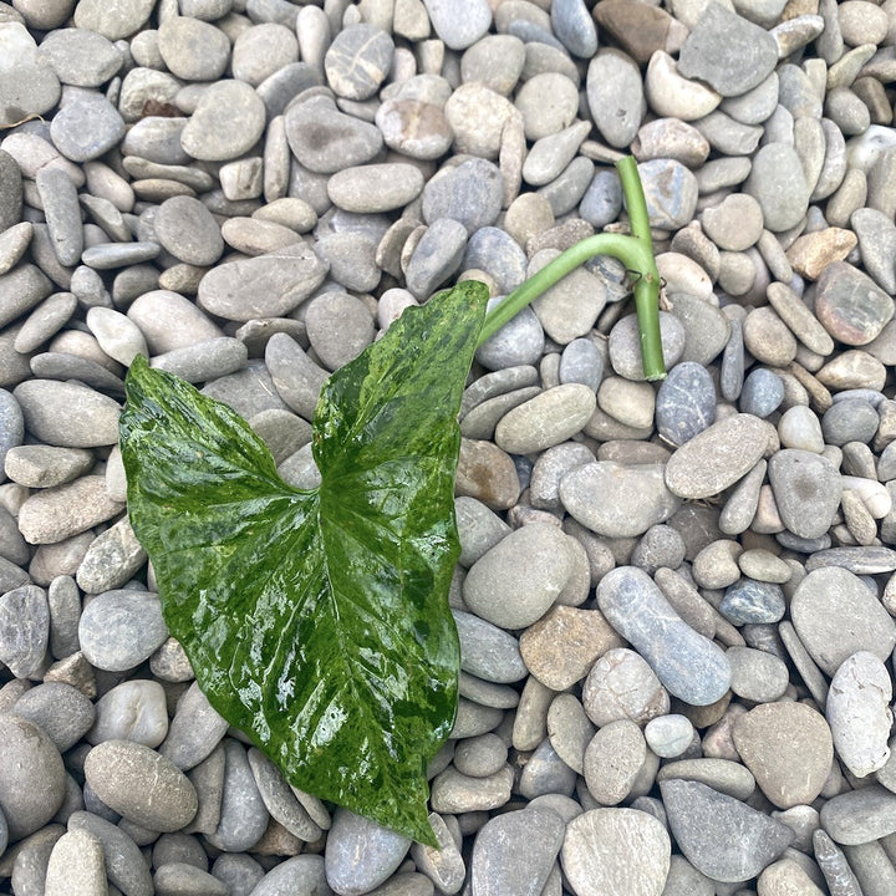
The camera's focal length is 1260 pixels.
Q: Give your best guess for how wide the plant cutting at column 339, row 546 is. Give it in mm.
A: 122 mm.
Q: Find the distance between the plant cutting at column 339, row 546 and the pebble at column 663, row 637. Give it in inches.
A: 5.0 in.
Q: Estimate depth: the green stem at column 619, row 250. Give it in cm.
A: 51.6 cm.
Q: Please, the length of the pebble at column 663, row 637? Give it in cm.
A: 6.1 cm.
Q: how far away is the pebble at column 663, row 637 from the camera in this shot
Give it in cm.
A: 46.1 cm.
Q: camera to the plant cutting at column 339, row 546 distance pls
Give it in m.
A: 0.421 m.
